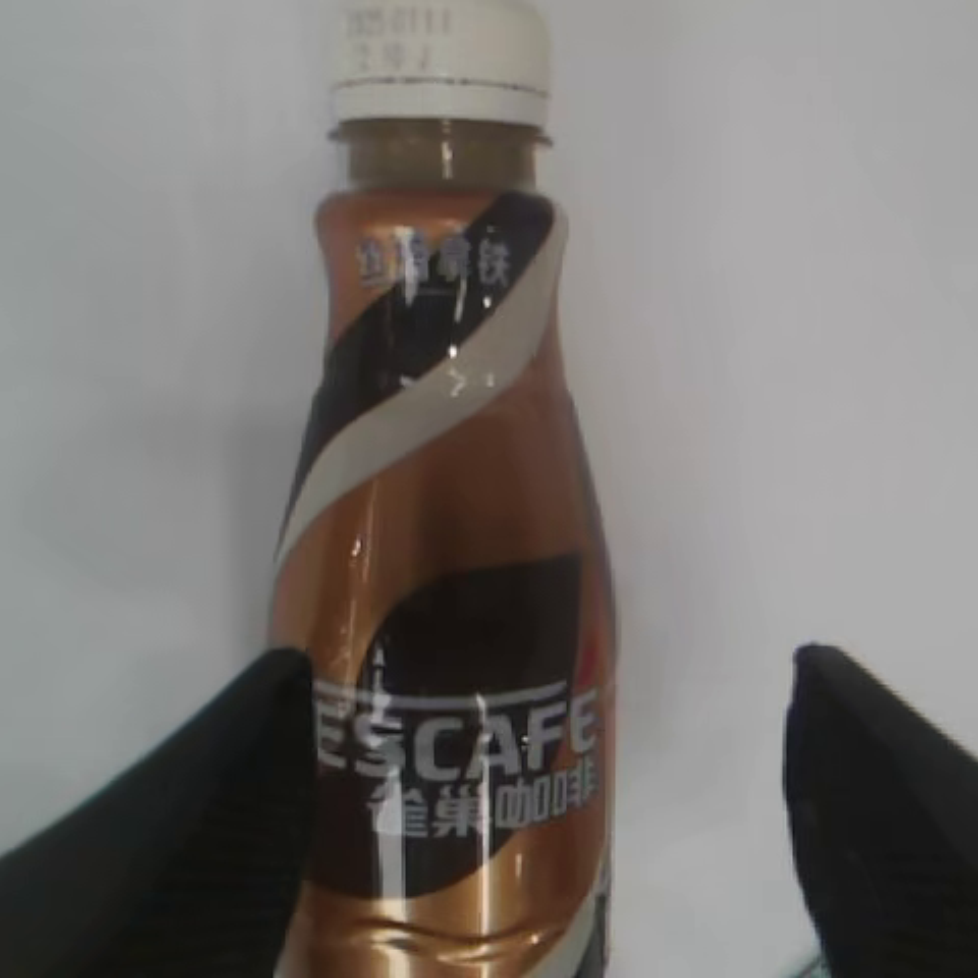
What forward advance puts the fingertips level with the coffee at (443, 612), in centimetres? Still 2.2 centimetres.
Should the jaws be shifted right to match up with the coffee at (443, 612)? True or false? False
